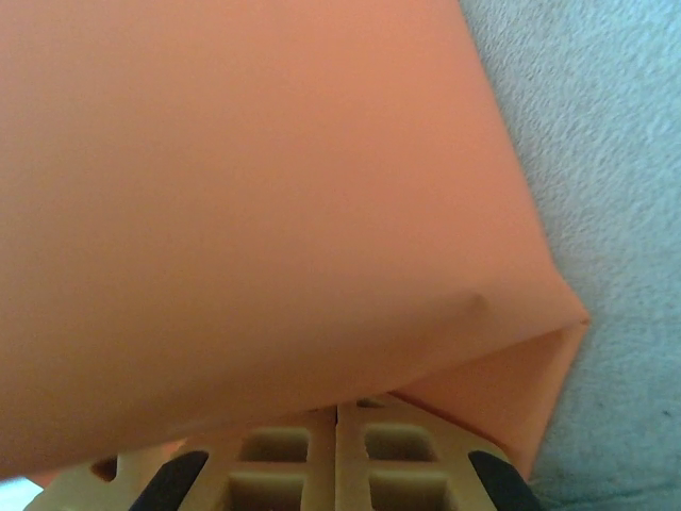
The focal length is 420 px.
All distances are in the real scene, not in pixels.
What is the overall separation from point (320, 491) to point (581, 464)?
0.125 ft

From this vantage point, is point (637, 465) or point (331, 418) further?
point (331, 418)

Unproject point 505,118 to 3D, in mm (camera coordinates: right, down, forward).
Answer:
(26, -21, 66)

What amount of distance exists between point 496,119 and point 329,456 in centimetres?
5.8

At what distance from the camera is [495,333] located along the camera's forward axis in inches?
2.43

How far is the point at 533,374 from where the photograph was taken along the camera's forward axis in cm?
6.3

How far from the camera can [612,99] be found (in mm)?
54

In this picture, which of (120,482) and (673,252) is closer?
(673,252)

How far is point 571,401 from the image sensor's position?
0.199ft

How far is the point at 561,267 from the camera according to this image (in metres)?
0.061

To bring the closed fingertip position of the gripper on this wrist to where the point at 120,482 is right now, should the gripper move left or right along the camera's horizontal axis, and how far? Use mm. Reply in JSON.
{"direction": "left", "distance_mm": 41}

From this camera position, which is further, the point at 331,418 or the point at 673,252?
the point at 331,418

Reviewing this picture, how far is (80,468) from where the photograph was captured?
7.8 centimetres

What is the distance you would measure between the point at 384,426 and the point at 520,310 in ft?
0.102

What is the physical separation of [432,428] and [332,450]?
18mm

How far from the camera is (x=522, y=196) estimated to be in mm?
63

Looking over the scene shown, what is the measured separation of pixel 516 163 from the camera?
6.4 cm

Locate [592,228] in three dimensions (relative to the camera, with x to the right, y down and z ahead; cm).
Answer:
(3.5, -0.3, 5.7)

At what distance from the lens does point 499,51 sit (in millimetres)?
65

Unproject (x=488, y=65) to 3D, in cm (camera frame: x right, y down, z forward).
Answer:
(2.4, -3.0, 6.7)

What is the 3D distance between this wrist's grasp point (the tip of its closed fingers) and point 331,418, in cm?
1.9

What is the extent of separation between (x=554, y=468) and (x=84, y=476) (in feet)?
0.266

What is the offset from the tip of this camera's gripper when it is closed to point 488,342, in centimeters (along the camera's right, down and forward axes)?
(2.2, -2.0, -3.1)
